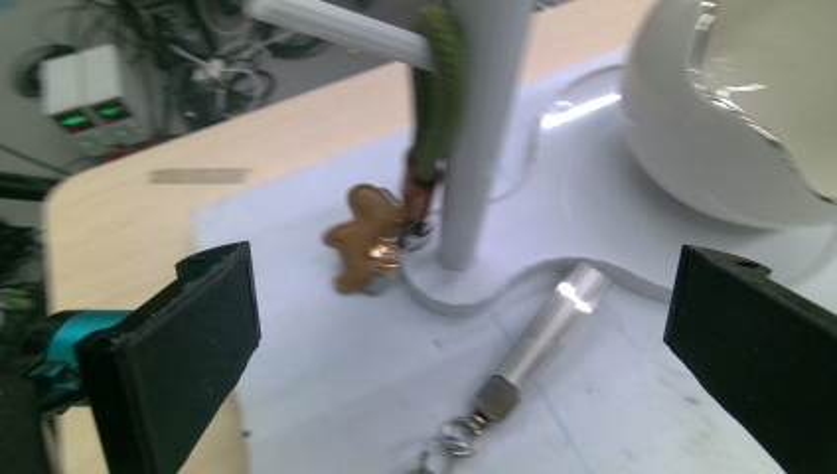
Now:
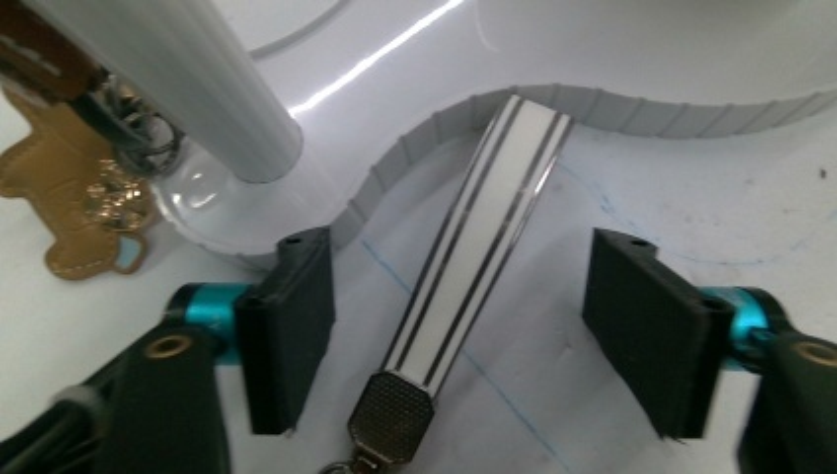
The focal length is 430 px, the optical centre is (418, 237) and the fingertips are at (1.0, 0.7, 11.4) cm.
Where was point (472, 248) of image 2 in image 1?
[553, 327]
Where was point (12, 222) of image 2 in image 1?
[310, 256]
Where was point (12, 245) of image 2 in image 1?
[313, 267]
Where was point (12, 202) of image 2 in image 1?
[325, 248]
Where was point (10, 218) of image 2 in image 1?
[310, 253]
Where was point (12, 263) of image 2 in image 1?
[311, 278]
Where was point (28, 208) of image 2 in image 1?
[335, 253]
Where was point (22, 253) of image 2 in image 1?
[317, 273]
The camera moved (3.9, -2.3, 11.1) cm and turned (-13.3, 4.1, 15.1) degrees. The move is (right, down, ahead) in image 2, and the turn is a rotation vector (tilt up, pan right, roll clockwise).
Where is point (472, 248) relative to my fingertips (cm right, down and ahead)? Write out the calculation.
In image 1: (553, 327)
Lens distortion: small
Corrected for the turn = (553, 327) rotated by (13.3, -4.1, -15.1) degrees = (524, 193)
Parallax in y = 193 - 248 = -55 px
Pixels from centre = 193 - 237 = -44 px
Depth = (focal length * move down - pixels from centre * move ahead) / parallax = (430 * (-2.3) - (-44) * 11.1) / (-55) = (-989 - (-488.4)) / (-55) = -500.6 / (-55) = 9.1 cm
Right of the camera = (x - centre x) * depth / focal length = (472 - 418) * 9.1 / 430 = 1.1 cm
Down from the camera = (y - centre y) * depth / focal length = (248 - 237) * 9.1 / 430 = 0.2 cm
From the fingertips = (right, down, depth) - fingertips = (1.1, 0.2, 9.1) - (1.0, 0.7, 11.4) = (0.1, -0.5, -2.3) cm
If I closed now, would that point be between the fingertips? maybe
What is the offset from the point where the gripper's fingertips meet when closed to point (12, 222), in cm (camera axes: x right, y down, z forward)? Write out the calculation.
In image 1: (310, 256)
Lens distortion: small
Corrected for the turn = (310, 256) rotated by (13.3, -4.1, -15.1) degrees = (271, 189)
Parallax in x = 271 - 12 = 259 px
Pixels from centre = 271 - 418 = -147 px
Depth = (focal length * move right - pixels from centre * move ahead) / parallax = (430 * 3.9 - (-147) * 11.1) / 259 = (1677 - (-1631.7)) / 259 = 3308.7 / 259 = 12.8 cm
Right of the camera = (x - centre x) * depth / focal length = (12 - 418) * 12.8 / 430 = -12.1 cm
Down from the camera = (y - centre y) * depth / focal length = (222 - 237) * 12.8 / 430 = -0.4 cm
From the fingertips = (right, down, depth) - fingertips = (-12.1, -0.4, 12.8) - (1.0, 0.7, 11.4) = (-13.1, -1.1, 1.4) cm
If I closed now, would that point be between the fingertips? no
